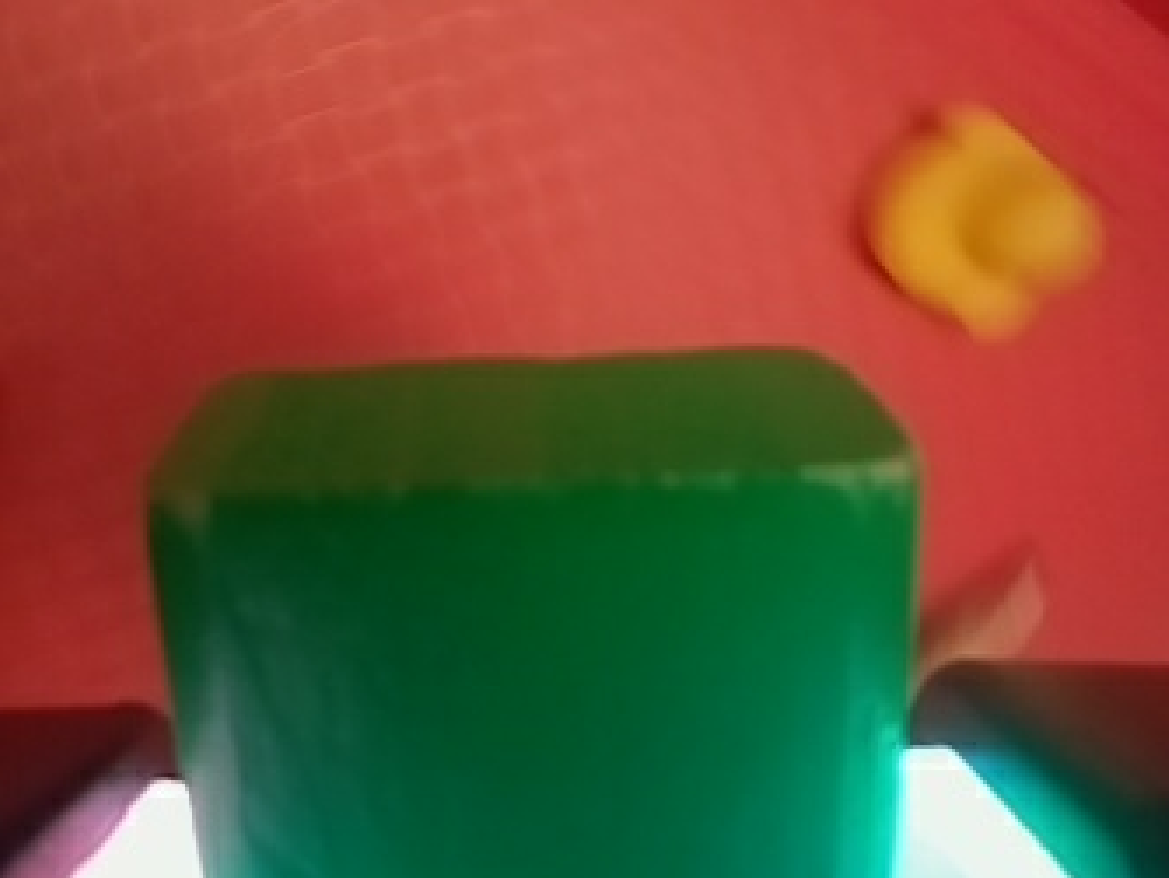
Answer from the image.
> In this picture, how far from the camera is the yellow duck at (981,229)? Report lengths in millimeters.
188 mm
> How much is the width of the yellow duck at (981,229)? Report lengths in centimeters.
3.4 cm
